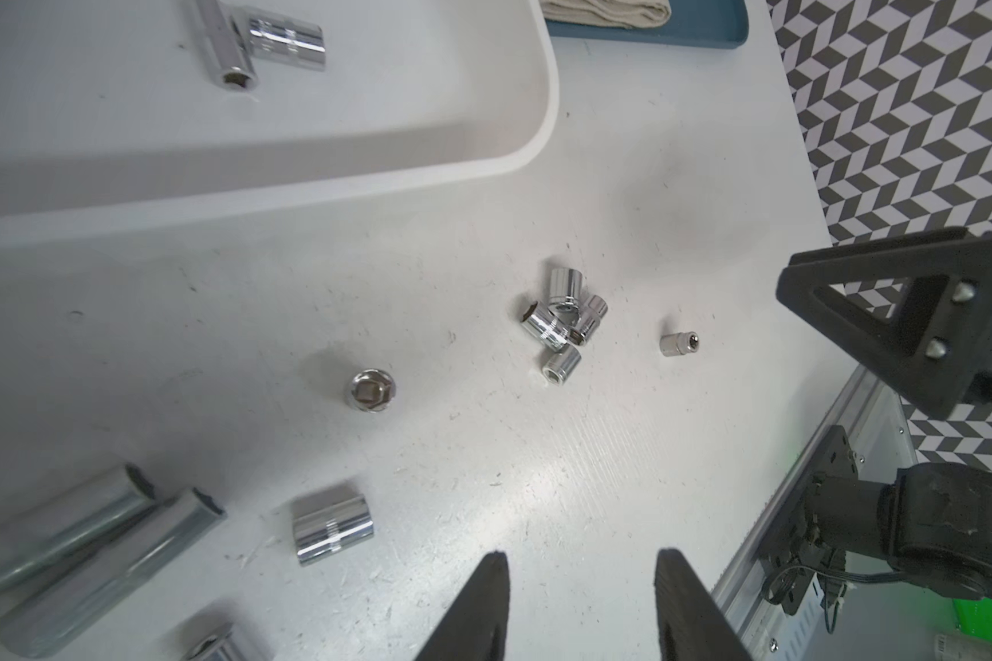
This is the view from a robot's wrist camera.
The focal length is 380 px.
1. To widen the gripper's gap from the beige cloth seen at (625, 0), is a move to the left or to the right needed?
left
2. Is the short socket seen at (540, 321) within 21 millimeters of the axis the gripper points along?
Yes
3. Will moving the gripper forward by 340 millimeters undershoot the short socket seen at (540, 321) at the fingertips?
No
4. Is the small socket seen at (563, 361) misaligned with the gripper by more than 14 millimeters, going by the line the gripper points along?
Yes
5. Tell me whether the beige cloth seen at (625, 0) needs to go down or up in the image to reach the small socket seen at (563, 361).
down
